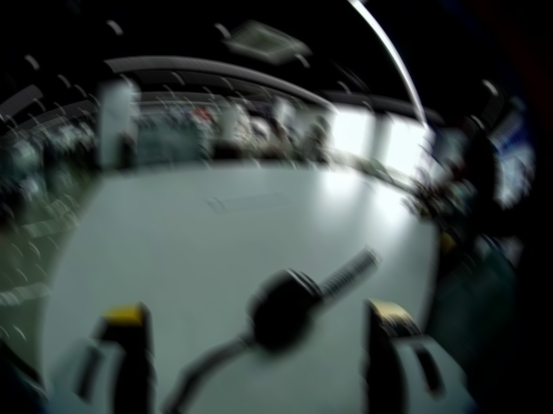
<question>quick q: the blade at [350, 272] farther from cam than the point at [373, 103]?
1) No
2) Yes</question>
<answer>1</answer>
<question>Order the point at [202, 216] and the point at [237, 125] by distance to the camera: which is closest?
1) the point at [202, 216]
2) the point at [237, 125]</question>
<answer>1</answer>
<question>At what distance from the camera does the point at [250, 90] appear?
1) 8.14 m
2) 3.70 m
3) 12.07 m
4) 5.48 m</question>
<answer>4</answer>
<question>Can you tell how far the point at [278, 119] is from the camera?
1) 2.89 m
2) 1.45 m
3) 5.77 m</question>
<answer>3</answer>
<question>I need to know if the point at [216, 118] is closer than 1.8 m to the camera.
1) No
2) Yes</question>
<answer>1</answer>
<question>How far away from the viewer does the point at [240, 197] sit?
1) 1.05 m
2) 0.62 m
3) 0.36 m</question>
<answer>2</answer>
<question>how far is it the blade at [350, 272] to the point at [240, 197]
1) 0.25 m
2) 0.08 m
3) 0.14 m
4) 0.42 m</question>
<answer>4</answer>
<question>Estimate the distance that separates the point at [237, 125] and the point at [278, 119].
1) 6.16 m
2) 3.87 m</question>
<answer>2</answer>
